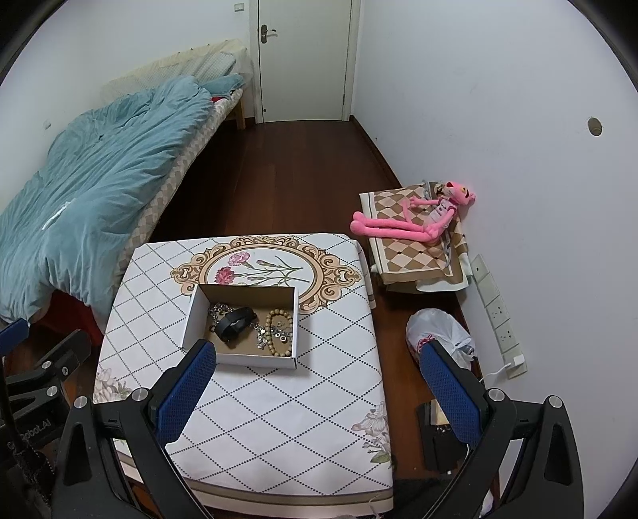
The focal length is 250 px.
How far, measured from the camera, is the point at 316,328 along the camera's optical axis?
42.9 centimetres

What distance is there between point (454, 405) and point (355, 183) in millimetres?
1522

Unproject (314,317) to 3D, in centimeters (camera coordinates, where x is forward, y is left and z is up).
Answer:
(44.1, 0.6, -8.3)

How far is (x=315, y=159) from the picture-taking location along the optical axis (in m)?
1.626

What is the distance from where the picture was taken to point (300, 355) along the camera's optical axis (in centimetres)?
39.8

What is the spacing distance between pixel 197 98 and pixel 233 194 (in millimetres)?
657

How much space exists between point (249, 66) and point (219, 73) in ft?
0.892

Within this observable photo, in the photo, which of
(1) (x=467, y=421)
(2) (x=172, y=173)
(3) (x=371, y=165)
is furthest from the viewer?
(3) (x=371, y=165)

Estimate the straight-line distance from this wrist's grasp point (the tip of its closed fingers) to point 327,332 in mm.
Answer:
305

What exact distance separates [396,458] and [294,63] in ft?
8.827

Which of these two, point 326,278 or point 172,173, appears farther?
point 172,173

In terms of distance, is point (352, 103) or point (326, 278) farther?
point (352, 103)

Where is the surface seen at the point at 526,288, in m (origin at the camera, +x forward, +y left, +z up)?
(0.514, -0.598, -0.049)

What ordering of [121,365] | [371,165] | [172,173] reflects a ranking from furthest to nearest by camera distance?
1. [371,165]
2. [172,173]
3. [121,365]

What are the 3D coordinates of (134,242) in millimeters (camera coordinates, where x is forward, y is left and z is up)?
(553, 519, 81)

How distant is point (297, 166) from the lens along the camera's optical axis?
1565 mm

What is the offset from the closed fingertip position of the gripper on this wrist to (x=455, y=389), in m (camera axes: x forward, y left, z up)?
(-0.056, -0.050, -0.007)

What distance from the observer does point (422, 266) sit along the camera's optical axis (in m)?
0.797

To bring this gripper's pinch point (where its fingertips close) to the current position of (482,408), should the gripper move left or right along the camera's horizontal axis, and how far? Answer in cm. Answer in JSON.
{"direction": "right", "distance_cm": 5.3}

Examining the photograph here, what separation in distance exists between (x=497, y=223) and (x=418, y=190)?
16.79 inches

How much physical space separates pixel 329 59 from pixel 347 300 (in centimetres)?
223.7

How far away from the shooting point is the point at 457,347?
0.669m

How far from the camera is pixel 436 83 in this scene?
0.749m

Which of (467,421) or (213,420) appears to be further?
(213,420)

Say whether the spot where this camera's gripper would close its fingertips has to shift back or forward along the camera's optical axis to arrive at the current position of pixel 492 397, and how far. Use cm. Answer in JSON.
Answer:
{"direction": "back", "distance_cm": 6.8}

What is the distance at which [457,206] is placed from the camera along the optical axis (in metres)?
0.787

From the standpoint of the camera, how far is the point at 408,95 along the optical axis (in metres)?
1.013
